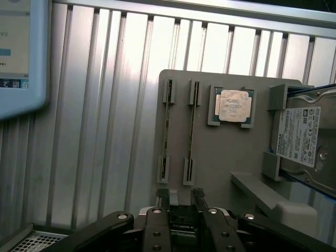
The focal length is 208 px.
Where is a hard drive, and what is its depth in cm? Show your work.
Location: (305, 136)
Edges: (303, 90), (303, 183)
Span in pixels = 183 - 90 = 93 px
True span ≈ 10.5 cm
Distance from the camera = focal length * true span / span in pixels = 208 * 10.5 / 93 = 23.5 cm
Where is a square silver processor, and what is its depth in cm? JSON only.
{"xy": [233, 105], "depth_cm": 28.4}
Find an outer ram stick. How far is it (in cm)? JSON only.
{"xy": [165, 131], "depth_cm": 29.5}
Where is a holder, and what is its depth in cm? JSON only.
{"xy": [220, 157], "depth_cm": 30.0}
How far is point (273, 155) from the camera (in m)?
0.274
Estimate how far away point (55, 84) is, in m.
0.303
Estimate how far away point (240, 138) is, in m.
0.299
